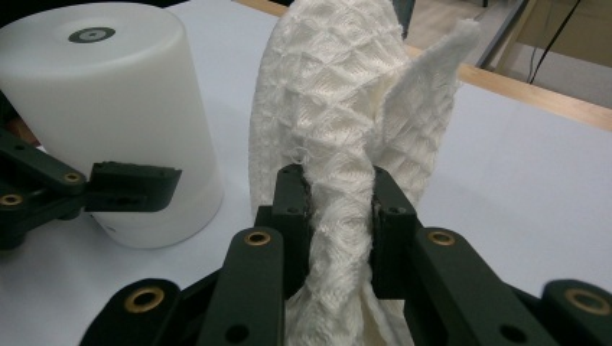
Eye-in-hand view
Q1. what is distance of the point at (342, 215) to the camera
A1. Roughly 0.083 m

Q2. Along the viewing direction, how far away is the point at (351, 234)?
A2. Roughly 0.081 m

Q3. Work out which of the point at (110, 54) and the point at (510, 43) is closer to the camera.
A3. The point at (110, 54)

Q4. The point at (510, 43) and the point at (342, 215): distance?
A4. Roughly 1.644 m

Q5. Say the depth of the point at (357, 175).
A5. Roughly 0.089 m

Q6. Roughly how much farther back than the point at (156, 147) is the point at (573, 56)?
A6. Roughly 1.030 m

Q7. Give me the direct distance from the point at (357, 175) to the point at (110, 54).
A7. Roughly 0.117 m

